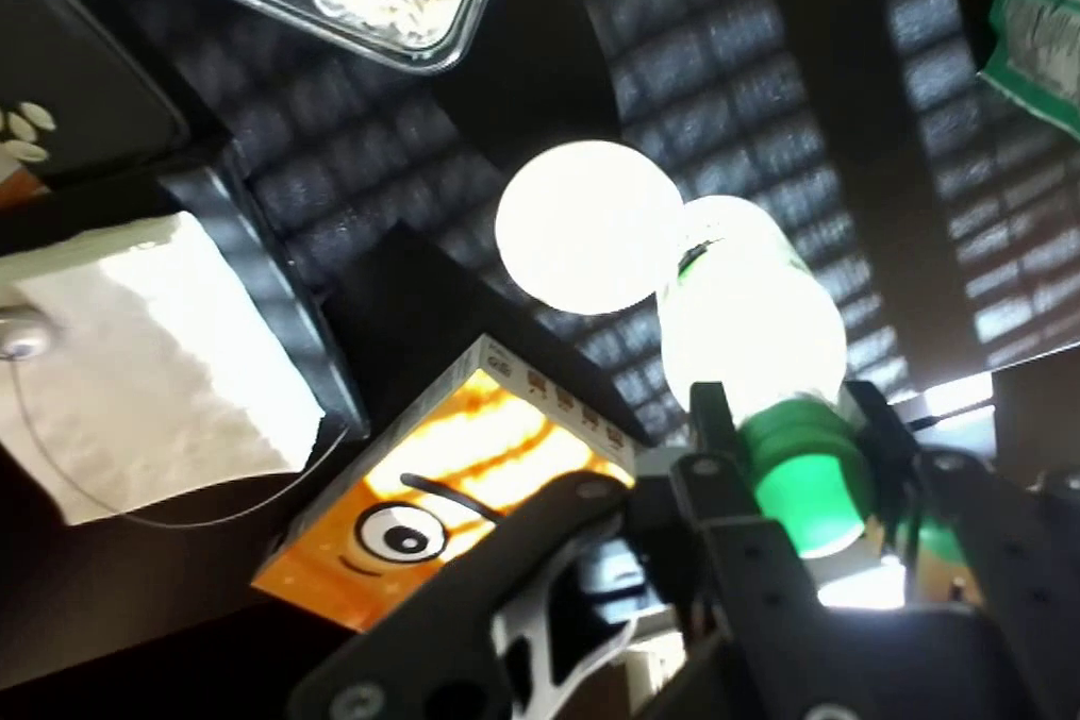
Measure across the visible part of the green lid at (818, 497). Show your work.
Physical size ≈ 3.0 cm
Opposite edges: (778, 404), (840, 548)
Size in pixels = sqrt((840 - 778)^2 + (548 - 404)^2) = 157 px
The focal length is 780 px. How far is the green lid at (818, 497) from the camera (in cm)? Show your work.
Depth = focal length * physical size / size in pixels = 780 * 3.0 / 157 = 14.9 cm
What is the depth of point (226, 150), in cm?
47.7
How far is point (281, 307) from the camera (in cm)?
52.0
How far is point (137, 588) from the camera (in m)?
0.707
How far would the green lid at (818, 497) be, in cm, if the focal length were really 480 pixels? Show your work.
Depth = focal length * physical size / size in pixels = 480 * 3.0 / 157 = 9.2 cm
